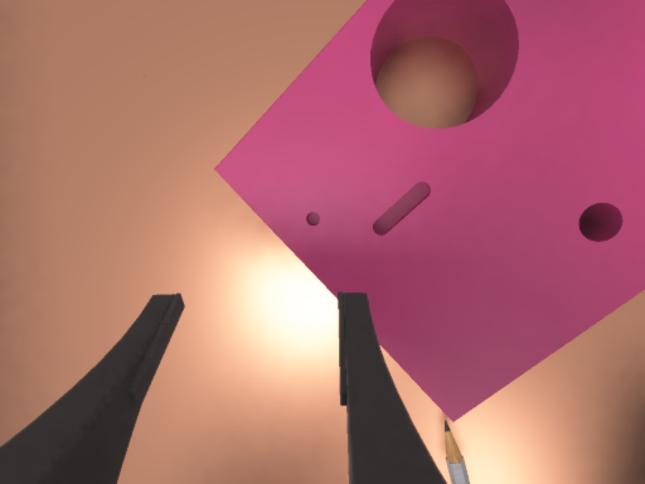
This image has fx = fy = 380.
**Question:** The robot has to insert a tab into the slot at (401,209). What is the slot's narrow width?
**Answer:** 0.5 cm.

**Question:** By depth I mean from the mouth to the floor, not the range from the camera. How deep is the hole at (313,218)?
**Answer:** 0.4 cm.

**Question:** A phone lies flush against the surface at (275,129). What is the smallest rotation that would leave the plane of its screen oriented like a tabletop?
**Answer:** 0°.

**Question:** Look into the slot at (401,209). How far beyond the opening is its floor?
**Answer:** 0.6 cm.

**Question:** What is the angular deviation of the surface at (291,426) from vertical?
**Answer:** 90°.

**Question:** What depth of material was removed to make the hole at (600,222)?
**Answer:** 2.1 cm.

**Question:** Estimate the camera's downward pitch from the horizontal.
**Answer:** 76°.

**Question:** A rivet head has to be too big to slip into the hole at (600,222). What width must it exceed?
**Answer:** 1.1 cm.

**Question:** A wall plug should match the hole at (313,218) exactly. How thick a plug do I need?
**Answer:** 0.4 cm.

